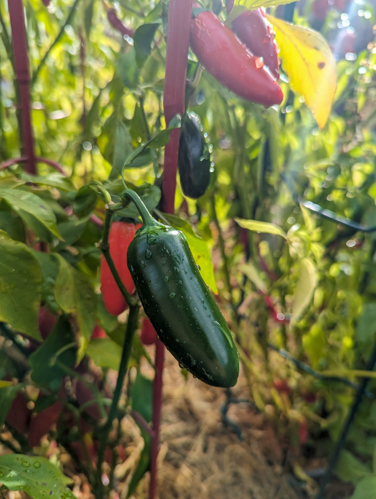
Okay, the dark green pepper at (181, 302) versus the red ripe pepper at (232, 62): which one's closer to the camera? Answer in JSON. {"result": "dark green pepper"}
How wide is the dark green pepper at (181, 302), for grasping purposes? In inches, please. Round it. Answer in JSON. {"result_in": 1}
